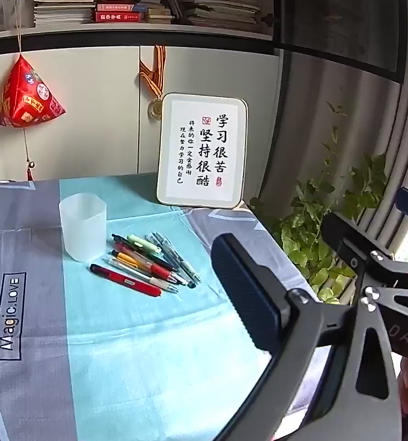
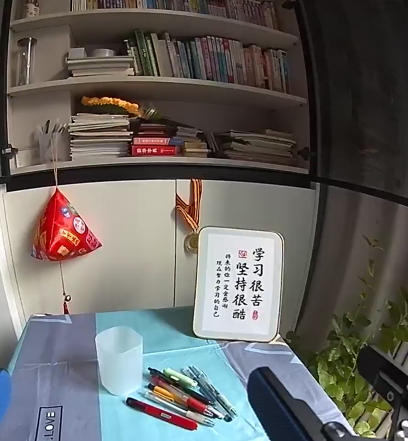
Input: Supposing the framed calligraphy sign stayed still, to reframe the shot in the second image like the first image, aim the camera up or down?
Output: down
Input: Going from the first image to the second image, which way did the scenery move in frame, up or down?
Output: down
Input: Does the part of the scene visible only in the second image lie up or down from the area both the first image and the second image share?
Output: up
